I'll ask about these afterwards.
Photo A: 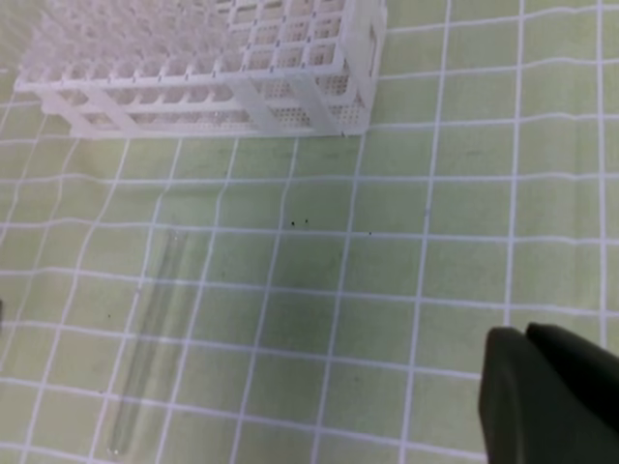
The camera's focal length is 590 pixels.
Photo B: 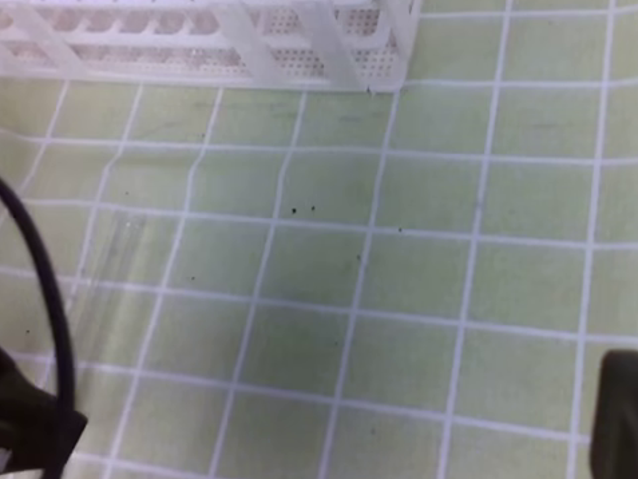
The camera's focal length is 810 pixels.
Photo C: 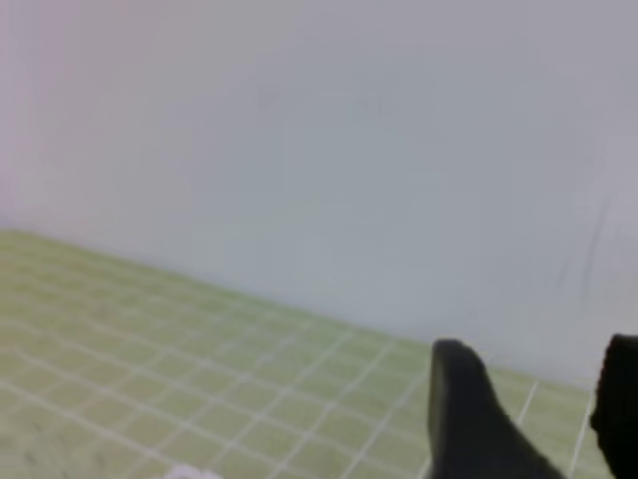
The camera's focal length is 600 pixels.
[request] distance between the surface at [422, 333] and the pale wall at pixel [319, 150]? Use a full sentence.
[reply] The Euclidean distance from the surface at [422, 333] to the pale wall at pixel [319, 150] measures 21.8 centimeters.
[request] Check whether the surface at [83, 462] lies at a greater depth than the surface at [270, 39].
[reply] no
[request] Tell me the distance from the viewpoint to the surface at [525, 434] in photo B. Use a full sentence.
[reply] Measured from the camera, the surface at [525, 434] in photo B is 31.1 centimeters away.
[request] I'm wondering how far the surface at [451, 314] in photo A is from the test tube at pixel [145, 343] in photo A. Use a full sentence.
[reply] A straight line from the test tube at pixel [145, 343] in photo A to the surface at [451, 314] in photo A would be 19.3 centimeters long.
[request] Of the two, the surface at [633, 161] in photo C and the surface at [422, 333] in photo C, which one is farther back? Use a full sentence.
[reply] Checking the surface at [633, 161] in photo C against the surface at [422, 333] in photo C, the farther from the camera turns out to be the surface at [422, 333] in photo C.
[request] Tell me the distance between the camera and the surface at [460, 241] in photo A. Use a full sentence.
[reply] The depth of the surface at [460, 241] in photo A is 34.1 centimeters.
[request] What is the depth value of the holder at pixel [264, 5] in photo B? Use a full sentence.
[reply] The distance between the camera and the holder at pixel [264, 5] in photo B comes out to 34.8 centimeters.
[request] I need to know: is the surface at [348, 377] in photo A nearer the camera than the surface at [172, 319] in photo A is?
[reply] yes
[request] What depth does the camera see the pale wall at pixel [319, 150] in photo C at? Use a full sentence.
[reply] From where the picture was taken, the pale wall at pixel [319, 150] in photo C is about 62.1 centimeters away.
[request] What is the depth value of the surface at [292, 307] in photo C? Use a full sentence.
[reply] In camera coordinates, the surface at [292, 307] in photo C has a depth of 69.3 centimeters.
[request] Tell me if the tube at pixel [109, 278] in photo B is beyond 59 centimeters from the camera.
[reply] no
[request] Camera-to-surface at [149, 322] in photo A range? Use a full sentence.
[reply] By my estimate, the surface at [149, 322] in photo A is 38.7 centimeters from the camera.
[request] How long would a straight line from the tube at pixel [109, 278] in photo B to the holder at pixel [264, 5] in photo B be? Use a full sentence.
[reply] distance from the tube at pixel [109, 278] in photo B to the holder at pixel [264, 5] in photo B is roughly 14.8 centimeters
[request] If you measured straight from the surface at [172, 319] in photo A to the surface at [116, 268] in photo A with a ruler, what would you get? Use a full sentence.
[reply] The surface at [116, 268] in photo A lies at a distance from the surface at [172, 319] in photo A of about 6.4 centimeters.
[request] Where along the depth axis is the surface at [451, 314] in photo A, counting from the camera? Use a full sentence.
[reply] The surface at [451, 314] in photo A lies at roughly 32.7 centimeters from the camera.
